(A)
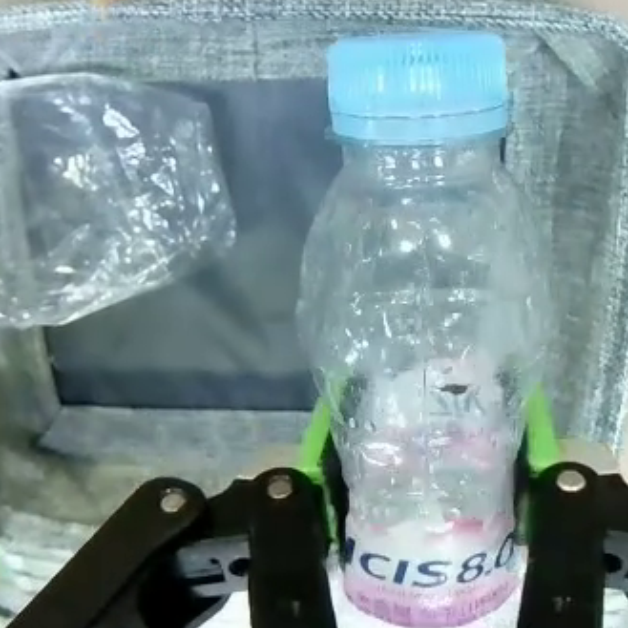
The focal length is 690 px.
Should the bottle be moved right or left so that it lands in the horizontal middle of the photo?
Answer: left
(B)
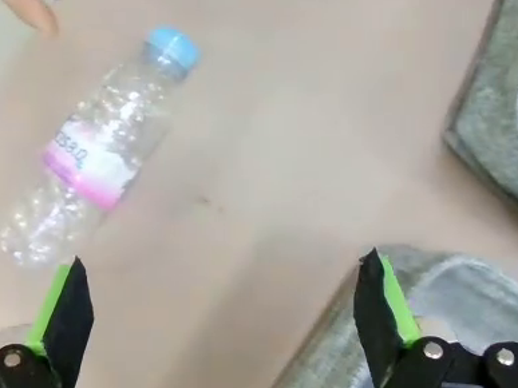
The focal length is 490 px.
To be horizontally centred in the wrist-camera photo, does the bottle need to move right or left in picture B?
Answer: right
